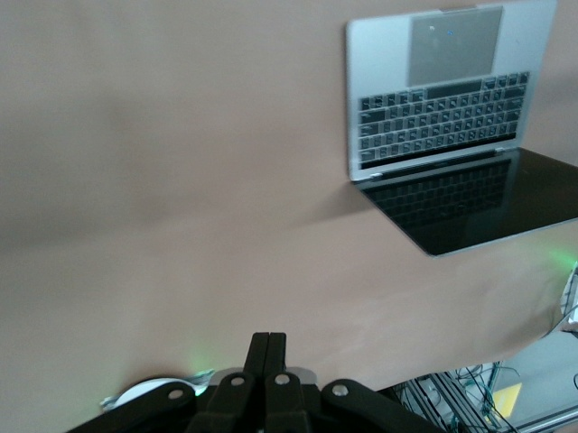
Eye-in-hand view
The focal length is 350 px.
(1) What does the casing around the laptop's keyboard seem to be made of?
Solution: It seems to be made of silver-coloured metal, perhaps aluminium.
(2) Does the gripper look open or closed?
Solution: It looks closed, with its black fingers together in the middle.
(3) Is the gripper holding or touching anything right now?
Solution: Nothing that can be seen
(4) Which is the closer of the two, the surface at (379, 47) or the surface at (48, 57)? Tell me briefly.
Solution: Going with the surface at (48, 57).
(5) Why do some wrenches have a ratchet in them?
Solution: A ratchet lets you keep turning a bolt by swinging the handle back and forth without lifting the wrench off.
